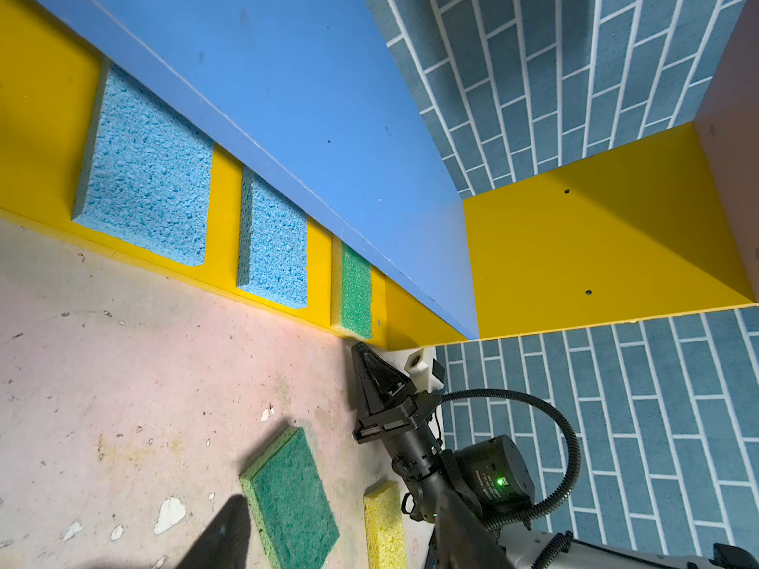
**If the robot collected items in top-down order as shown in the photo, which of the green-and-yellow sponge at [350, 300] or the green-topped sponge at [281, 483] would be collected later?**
the green-topped sponge

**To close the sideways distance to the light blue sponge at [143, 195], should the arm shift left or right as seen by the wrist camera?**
left

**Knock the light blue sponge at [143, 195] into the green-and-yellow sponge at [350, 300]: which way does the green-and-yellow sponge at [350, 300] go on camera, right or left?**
right

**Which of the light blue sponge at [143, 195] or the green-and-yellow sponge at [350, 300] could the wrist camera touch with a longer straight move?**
the green-and-yellow sponge

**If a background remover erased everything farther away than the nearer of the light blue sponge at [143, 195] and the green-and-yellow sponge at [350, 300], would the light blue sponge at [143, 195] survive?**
yes

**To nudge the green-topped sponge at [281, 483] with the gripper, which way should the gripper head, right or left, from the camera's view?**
left

